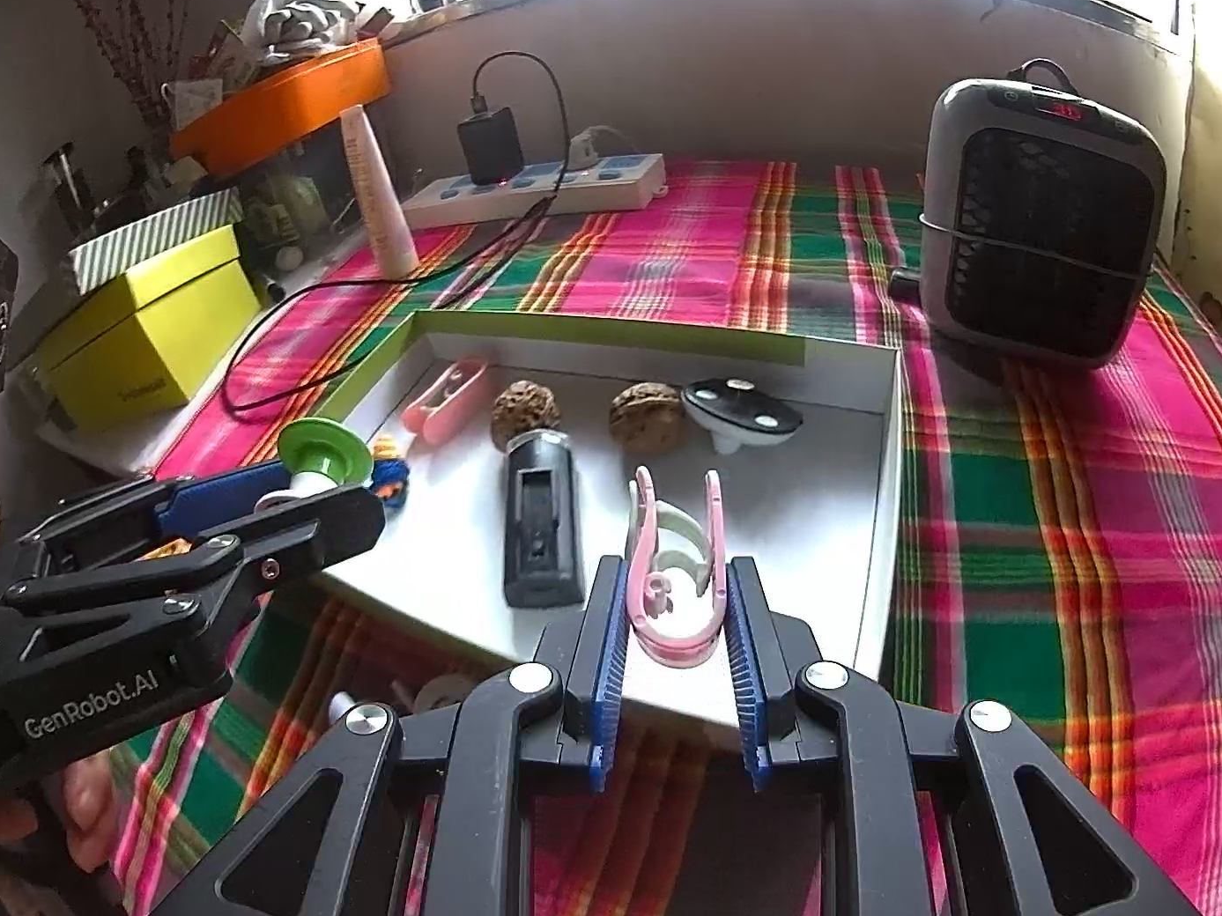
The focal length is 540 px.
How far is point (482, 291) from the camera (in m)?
0.341
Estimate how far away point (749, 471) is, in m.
0.206
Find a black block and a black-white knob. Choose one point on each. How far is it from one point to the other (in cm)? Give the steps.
Black block: at (542, 533), depth ≈ 17.3 cm
Black-white knob: at (740, 405), depth ≈ 20.3 cm
Offset across the image ≈ 8.1 cm
Depth offset = 20.3 − 17.3 = 3.0 cm
Distance = √(offset across the image² + depth offset²) = √(8.1² + 3.0²) = 8.6 cm
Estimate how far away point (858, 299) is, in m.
0.274
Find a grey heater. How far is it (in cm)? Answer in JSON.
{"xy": [1040, 216], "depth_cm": 17.7}
